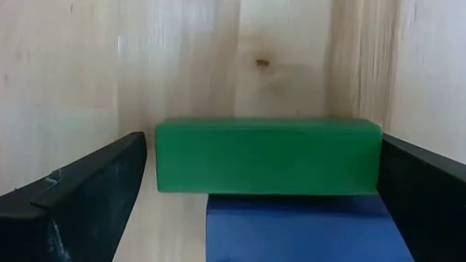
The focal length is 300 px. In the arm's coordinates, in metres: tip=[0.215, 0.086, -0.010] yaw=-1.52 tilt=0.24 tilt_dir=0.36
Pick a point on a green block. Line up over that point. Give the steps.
Green block: at (267, 156)
Spot straight below the gripper: (262, 147)
Error right in the picture ≈ 0.001 m
Error up in the picture ≈ 0.002 m
Picture right, in the arm's axes = (cos(yaw), sin(yaw)) = (cos(-1.52), sin(-1.52)) = (0.051, -0.999)
Picture up, in the arm's axes = (-sin(yaw), cos(yaw)) = (0.999, 0.051)
Move = error right × picture right + error up × picture up = 0.001 × (0.051, -0.999) + 0.002 × (0.999, 0.051) = (0.002, -0.001) m
Target = tip + move = (0.215, 0.086) + (0.002, -0.001) = (0.217, 0.085) m
Length of the move = √(0.002² + (-0.001)²) = 0.002 m
Lined up already (within 0.02 m)? 0.002 < 0.02, so yes
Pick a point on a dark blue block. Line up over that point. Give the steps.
Dark blue block: at (303, 229)
Spot straight below the gripper: (262, 147)
Error right in the picture ≈ 0.014 m
Error up in the picture ≈ -0.024 m
Picture right, in the arm's axes = (cos(yaw), sin(yaw)) = (cos(-1.52), sin(-1.52)) = (0.051, -0.999)
Picture up, in the arm's axes = (-sin(yaw), cos(yaw)) = (0.999, 0.051)
Move = error right × picture right + error up × picture up = 0.014 × (0.051, -0.999) + (-0.024) × (0.999, 0.051) = (-0.023, -0.015) m
Target = tip + move = (0.215, 0.086) + (-0.023, -0.015) = (0.192, 0.071) m
Length of the move = √((-0.023)² + (-0.015)²) = 0.027 m
Lined up already (within 0.02 m)? 0.027 ≥ 0.02, so no
